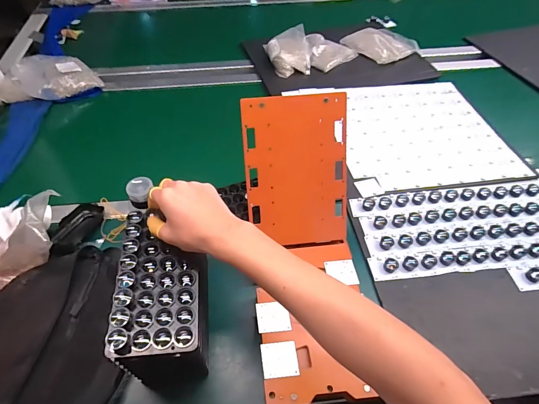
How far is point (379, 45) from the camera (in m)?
0.965
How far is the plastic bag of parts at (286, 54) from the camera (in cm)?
93.4
